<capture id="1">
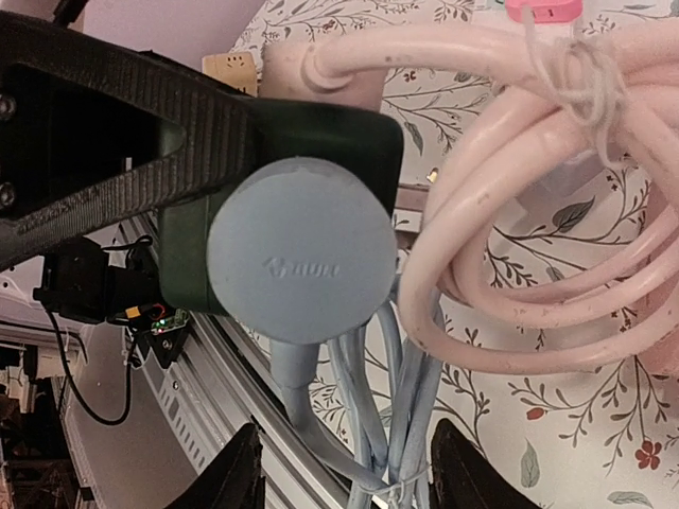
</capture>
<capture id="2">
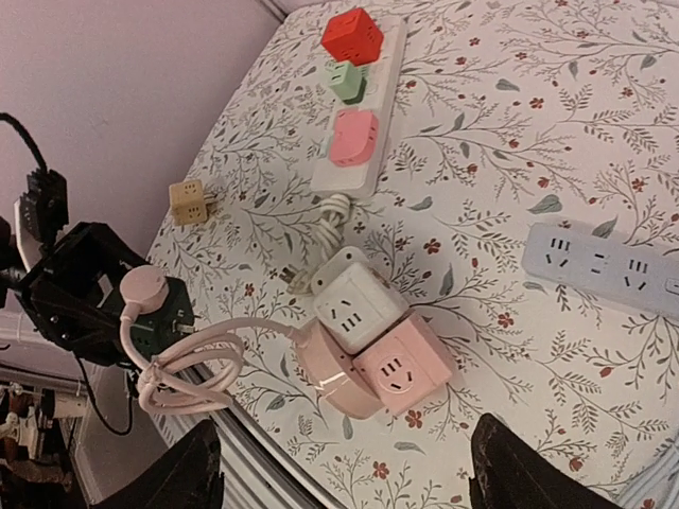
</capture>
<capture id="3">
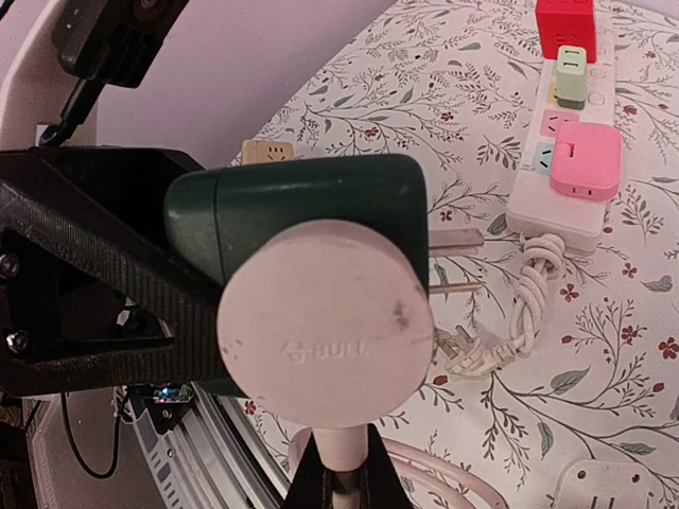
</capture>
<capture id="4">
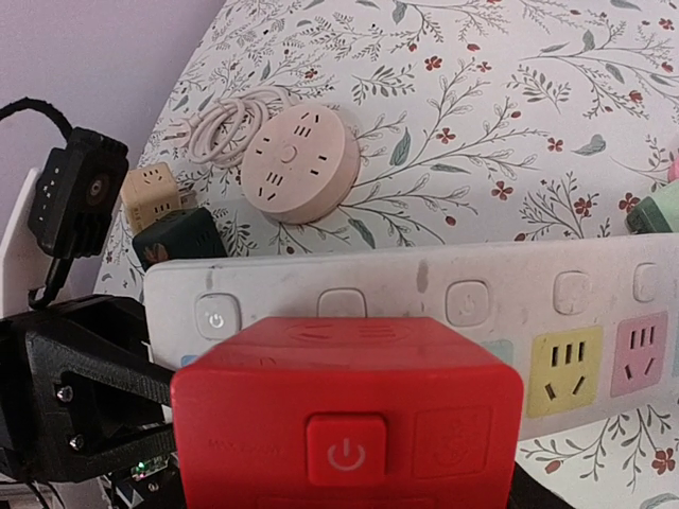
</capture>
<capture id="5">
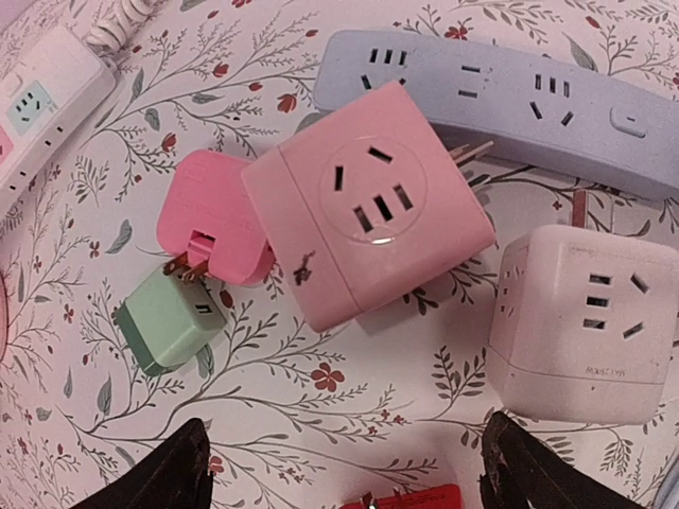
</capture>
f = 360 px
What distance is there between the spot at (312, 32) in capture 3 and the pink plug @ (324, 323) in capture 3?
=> 62.6 cm
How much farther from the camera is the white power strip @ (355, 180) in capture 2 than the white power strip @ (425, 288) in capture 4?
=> 28.3 cm
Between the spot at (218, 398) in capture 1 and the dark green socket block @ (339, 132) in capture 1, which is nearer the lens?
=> the dark green socket block @ (339, 132) in capture 1
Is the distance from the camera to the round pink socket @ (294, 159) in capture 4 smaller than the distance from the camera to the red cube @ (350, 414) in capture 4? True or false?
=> false
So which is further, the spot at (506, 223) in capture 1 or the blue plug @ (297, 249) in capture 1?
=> the spot at (506, 223) in capture 1
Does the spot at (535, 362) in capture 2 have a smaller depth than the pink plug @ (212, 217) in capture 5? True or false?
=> false
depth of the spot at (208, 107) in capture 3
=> 51.0 cm
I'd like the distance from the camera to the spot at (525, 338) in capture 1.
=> 18.9 cm
